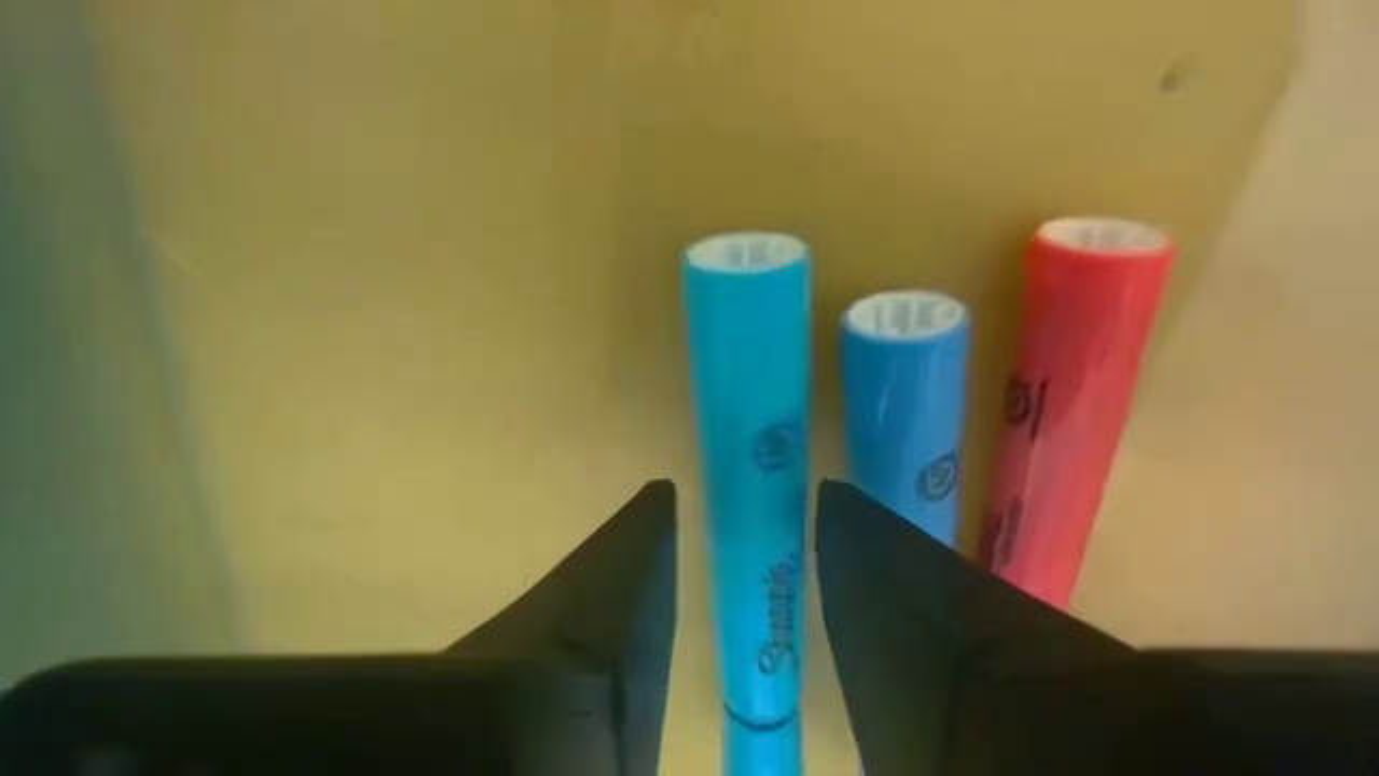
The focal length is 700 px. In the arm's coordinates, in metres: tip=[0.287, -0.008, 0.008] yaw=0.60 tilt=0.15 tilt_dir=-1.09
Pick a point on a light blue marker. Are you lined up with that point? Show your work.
Light blue marker: pixel (748, 507)
Spot straight below the gripper: (749, 511)
Offset right in the picture ≈ -0.001 m
Offset up in the picture ≈ 0.002 m
Picture right, in the arm's axes = (cos(yaw), sin(yaw)) = (cos(0.60), sin(0.60)) = (0.825, 0.565)
Picture up, in the arm's axes = (-sin(yaw), cos(yaw)) = (-0.565, 0.825)
Move = offset right * picture right + offset up * picture up = -0.001 * (0.825, 0.565) + 0.002 * (-0.565, 0.825) = (-0.002, 0.001) m
New position = tip + move = (0.287, -0.008) + (-0.002, 0.001) = (0.285, -0.007) m
Length of the move = sqrt((-0.002)^2 + 0.001^2) = 0.002 m
Lined up (within 0.02 m)? 0.002 < 0.02, so yes
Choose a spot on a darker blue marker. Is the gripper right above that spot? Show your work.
Darker blue marker: pixel (908, 410)
Spot straight below the gripper: (749, 511)
Offset right in the picture ≈ 0.022 m
Offset up in the picture ≈ 0.018 m
Picture right, in the arm's axes = (cos(yaw), sin(yaw)) = (cos(0.60), sin(0.60)) = (0.825, 0.565)
Picture up, in the arm's axes = (-sin(yaw), cos(yaw)) = (-0.565, 0.825)
Move = offset right * picture right + offset up * picture up = 0.022 * (0.825, 0.565) + 0.018 * (-0.565, 0.825) = (0.008, 0.027) m
New position = tip + move = (0.287, -0.008) + (0.008, 0.027) = (0.295, 0.019) m
Length of the move = sqrt(0.008^2 + 0.027^2) = 0.028 m
Lined up (within 0.02 m)? 0.028 >= 0.02, so no
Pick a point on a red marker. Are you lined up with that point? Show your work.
Red marker: pixel (1078, 399)
Spot straight below the gripper: (749, 511)
Offset right in the picture ≈ 0.048 m
Offset up in the picture ≈ 0.019 m
Picture right, in the arm's axes = (cos(yaw), sin(yaw)) = (cos(0.60), sin(0.60)) = (0.825, 0.565)
Picture up, in the arm's axes = (-sin(yaw), cos(yaw)) = (-0.565, 0.825)
Move = offset right * picture right + offset up * picture up = 0.048 * (0.825, 0.565) + 0.019 * (-0.565, 0.825) = (0.029, 0.043) m
New position = tip + move = (0.287, -0.008) + (0.029, 0.043) = (0.316, 0.035) m
Length of the move = sqrt(0.029^2 + 0.043^2) = 0.052 m
Lined up (within 0.02 m)? 0.052 >= 0.02, so no
